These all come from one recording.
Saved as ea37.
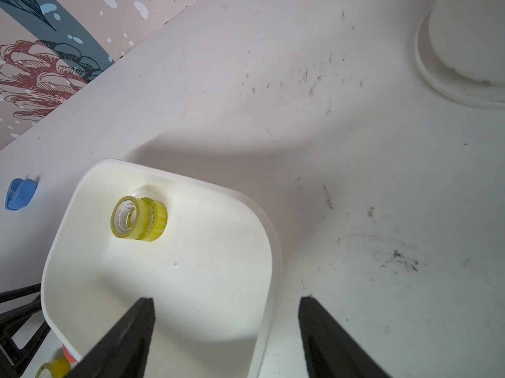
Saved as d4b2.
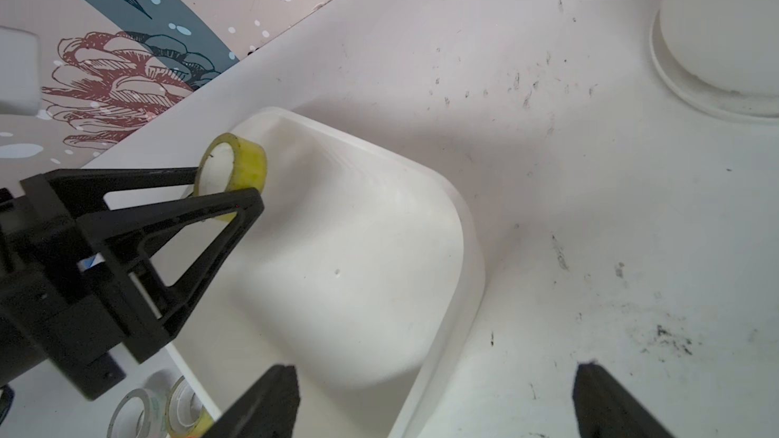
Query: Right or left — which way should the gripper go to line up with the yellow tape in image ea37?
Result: left
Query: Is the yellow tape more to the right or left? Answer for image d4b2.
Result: left
